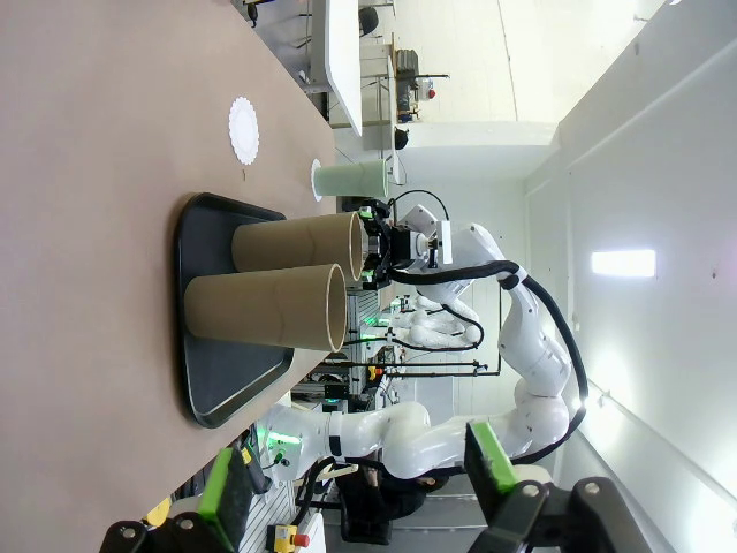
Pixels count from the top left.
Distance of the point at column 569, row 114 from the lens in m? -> 3.530
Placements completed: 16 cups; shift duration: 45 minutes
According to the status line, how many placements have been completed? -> 16 cups
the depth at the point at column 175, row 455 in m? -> 0.379
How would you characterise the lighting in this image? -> The scene is brightly lit, with ceiling lights that appear overexposed.
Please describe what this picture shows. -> The sideways image shows two brown cups on a black tray, with a pale green cup and white scalloped doilies on a brown table, while a white robotic arm reaches toward the cups in a bright workspace.
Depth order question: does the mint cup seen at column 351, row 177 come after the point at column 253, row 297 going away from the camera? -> Yes
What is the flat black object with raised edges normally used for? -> It is normally used for holding or carrying items, such as cups or dishes.
